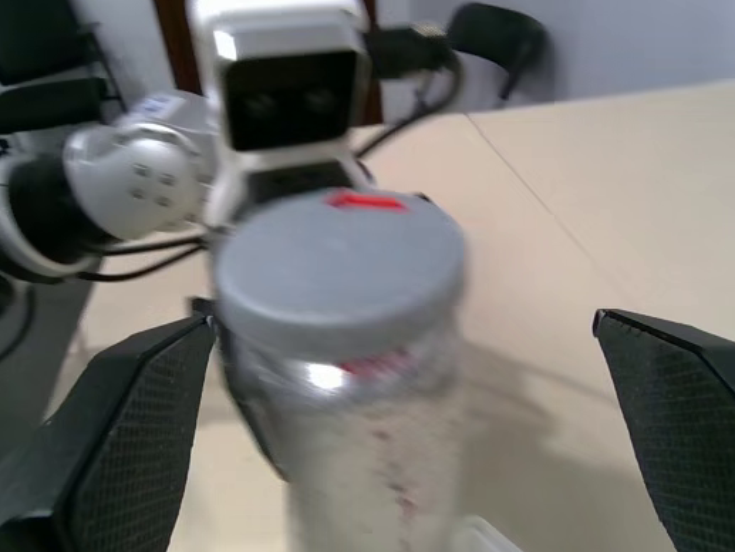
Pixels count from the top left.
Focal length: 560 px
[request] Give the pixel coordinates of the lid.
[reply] (340, 271)
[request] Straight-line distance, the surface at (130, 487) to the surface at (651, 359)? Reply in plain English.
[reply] Estimated: 7.4cm.
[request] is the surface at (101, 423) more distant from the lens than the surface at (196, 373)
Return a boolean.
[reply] False
